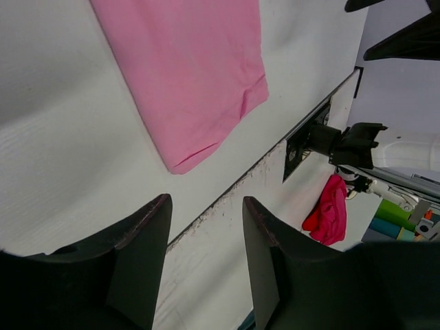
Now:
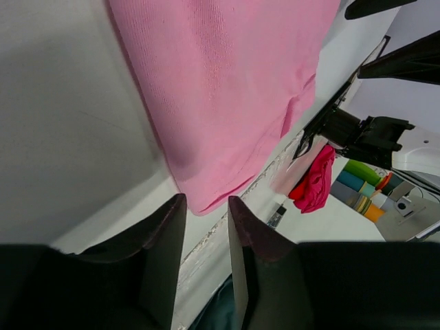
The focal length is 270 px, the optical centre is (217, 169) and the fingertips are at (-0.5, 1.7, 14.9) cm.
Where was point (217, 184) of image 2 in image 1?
[184, 141]
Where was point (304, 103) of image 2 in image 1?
[259, 96]
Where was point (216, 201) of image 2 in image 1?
[187, 159]
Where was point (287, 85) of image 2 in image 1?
[235, 76]
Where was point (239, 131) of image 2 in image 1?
[195, 102]
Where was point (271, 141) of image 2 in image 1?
[231, 120]
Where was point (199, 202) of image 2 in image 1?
[170, 155]
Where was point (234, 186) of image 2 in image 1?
[200, 148]
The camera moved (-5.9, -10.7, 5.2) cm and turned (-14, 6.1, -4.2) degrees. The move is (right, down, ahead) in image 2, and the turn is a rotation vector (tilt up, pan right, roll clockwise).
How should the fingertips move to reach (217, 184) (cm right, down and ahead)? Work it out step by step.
In image 1: (184, 141)
Lens distortion: small
Without the rotation = (184, 141) rotated by (14, -6.1, 4.2) degrees = (156, 66)
Parallax in y = 66 - 184 = -118 px
Pixels from centre = 66 - 169 = -103 px
Depth = (focal length * move down - pixels from centre * move ahead) / parallax = (270 * (-10.7) - (-103) * 5.2) / (-118) = (-2889 - (-535.6)) / (-118) = -2353.4 / (-118) = 19.9 cm
Right of the camera = (x - centre x) * depth / focal length = (217 - 217) * 19.9 / 270 = 0.0 cm
Down from the camera = (y - centre y) * depth / focal length = (184 - 169) * 19.9 / 270 = 1.1 cm
From the fingertips = (right, down, depth) - fingertips = (0.0, 1.1, 19.9) - (-0.5, 1.7, 14.9) = (0.5, -0.6, 5.0) cm
If I closed now, would that point be between the fingertips? no
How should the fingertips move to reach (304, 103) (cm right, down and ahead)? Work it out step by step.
In image 1: (259, 96)
Lens distortion: small
Without the rotation = (259, 96) rotated by (14, -6.1, 4.2) degrees = (241, 23)
Parallax in y = 23 - 103 = -80 px
Pixels from centre = 23 - 169 = -146 px
Depth = (focal length * move down - pixels from centre * move ahead) / parallax = (270 * (-10.7) - (-146) * 5.2) / (-80) = (-2889 - (-759.2)) / (-80) = -2129.8 / (-80) = 26.6 cm
Right of the camera = (x - centre x) * depth / focal length = (304 - 217) * 26.6 / 270 = 8.6 cm
Down from the camera = (y - centre y) * depth / focal length = (103 - 169) * 26.6 / 270 = -6.5 cm
From the fingertips = (right, down, depth) - fingertips = (8.6, -6.5, 26.6) - (-0.5, 1.7, 14.9) = (9.1, -8.2, 11.7) cm
If I closed now, would that point be between the fingertips? no
